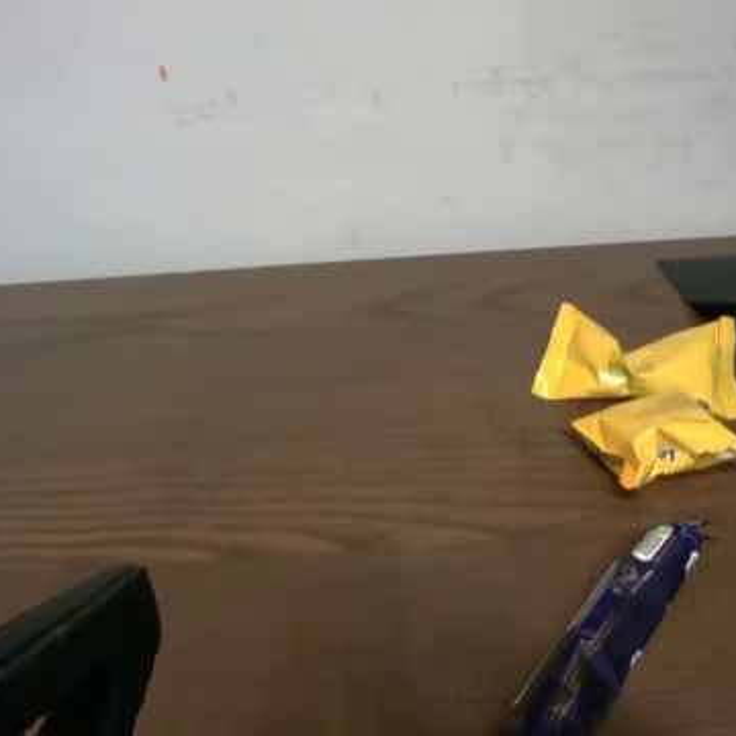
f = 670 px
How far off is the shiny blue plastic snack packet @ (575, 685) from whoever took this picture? 23.0 centimeters
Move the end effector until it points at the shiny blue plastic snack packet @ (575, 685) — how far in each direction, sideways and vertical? 4.3 centimeters right and 12.8 centimeters down
